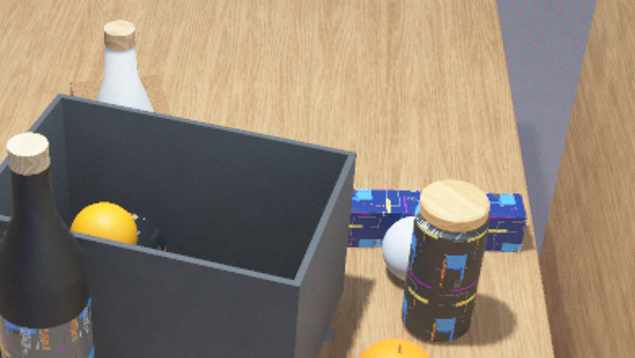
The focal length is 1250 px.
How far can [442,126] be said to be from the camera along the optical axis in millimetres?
1518

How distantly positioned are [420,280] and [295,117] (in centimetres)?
40.2

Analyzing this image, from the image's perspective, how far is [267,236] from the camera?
1241 mm

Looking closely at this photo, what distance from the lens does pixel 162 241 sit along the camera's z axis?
1223 millimetres

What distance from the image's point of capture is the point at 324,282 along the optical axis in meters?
1.133

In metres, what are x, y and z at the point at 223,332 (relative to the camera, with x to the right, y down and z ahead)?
(-0.080, 0.131, 1.057)

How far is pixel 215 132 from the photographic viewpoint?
118.4cm

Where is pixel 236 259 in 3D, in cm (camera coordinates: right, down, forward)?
(-8.2, 8.2, 126.9)

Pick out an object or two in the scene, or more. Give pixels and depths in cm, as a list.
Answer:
- bottle [43,313]: 96.6 cm
- jar [445,261]: 114.3 cm

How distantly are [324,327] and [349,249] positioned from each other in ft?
0.473

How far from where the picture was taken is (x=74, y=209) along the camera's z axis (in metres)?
1.288

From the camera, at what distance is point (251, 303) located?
1029 mm

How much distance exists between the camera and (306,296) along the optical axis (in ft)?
3.449
